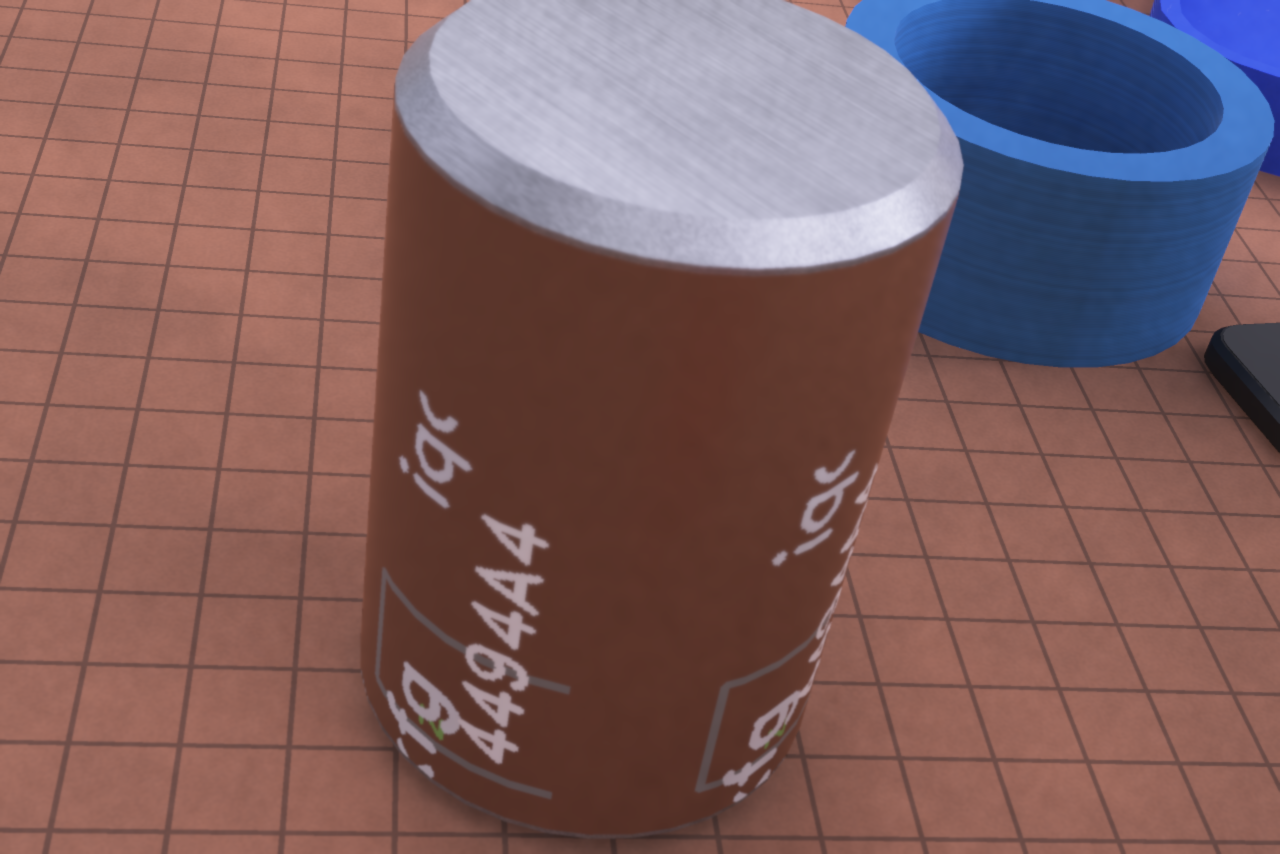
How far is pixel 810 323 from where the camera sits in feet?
0.66

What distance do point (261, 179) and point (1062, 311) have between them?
0.18 m

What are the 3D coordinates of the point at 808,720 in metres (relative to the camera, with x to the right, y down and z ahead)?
(0.028, 0.049, 0.285)

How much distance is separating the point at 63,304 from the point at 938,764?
7.69 inches

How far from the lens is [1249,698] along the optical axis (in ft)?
1.00

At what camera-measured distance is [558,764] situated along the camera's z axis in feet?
0.80

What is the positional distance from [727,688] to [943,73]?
0.23 m

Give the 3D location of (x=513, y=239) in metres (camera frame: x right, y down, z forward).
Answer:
(-0.015, -0.022, 0.197)

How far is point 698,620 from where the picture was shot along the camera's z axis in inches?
9.00

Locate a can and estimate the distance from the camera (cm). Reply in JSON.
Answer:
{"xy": [633, 391], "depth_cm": 20.3}

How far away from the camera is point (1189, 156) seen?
36.4cm

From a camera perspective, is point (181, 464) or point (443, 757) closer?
point (443, 757)

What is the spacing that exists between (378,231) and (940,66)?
0.483ft

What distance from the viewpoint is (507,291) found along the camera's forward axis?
7.92 inches

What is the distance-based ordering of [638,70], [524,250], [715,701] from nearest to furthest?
[524,250], [638,70], [715,701]

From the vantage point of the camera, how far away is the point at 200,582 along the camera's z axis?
290 millimetres

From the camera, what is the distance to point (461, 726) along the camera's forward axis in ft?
0.81

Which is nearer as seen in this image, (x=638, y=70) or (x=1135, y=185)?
(x=638, y=70)
